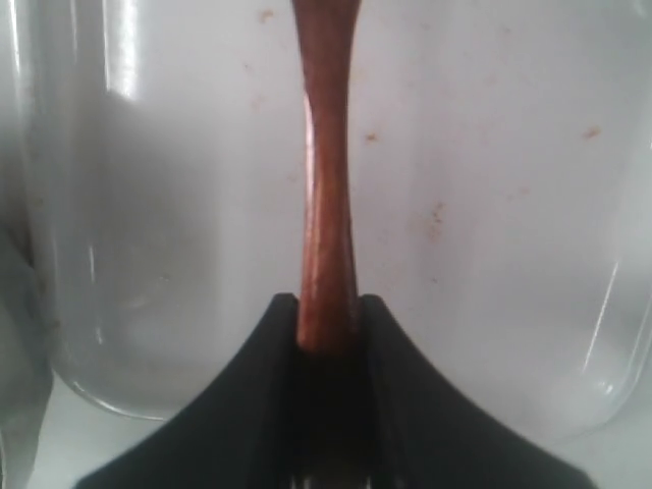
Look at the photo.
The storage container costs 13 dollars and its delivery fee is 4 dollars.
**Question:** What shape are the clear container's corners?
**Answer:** The clear container's corners are rounded.

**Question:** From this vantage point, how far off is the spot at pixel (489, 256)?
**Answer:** 173 millimeters.

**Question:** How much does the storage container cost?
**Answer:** 13 dollars

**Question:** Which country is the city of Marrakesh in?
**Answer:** Marrakesh is in Morocco.

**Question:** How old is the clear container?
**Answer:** I can't tell the container's age from the photo.

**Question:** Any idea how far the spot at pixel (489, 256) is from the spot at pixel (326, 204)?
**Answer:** 100 millimeters.

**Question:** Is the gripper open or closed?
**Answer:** The gripper is closed around the reddish-brown object.

